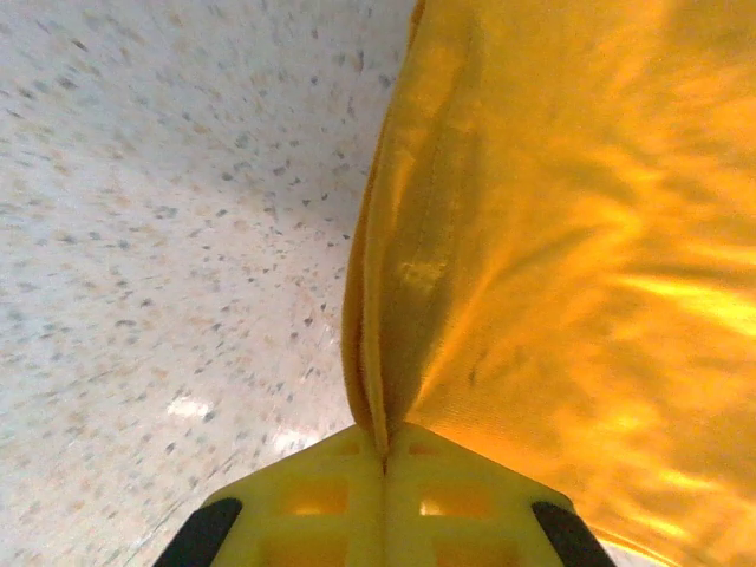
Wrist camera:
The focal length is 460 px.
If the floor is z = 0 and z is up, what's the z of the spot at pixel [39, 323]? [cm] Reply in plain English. The spot at pixel [39, 323] is 0.0 centimeters above the floor.
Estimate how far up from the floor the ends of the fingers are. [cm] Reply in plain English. The fingertips are 6.3 centimeters off the floor.
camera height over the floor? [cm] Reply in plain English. The camera is 14.6 centimeters above the floor.
